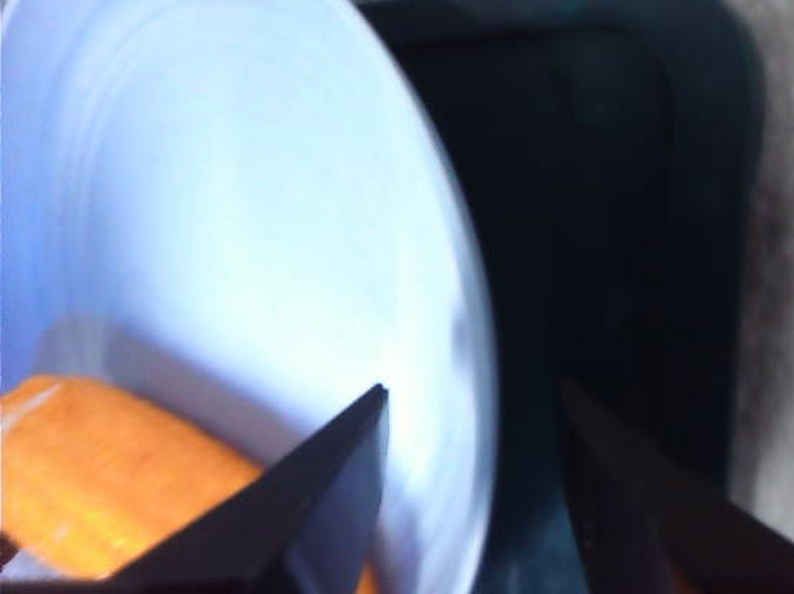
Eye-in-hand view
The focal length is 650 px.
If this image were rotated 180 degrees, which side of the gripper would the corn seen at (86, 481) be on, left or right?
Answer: Right.
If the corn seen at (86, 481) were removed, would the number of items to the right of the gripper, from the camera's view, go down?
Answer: No.
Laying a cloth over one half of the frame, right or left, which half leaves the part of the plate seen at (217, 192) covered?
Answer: Left.
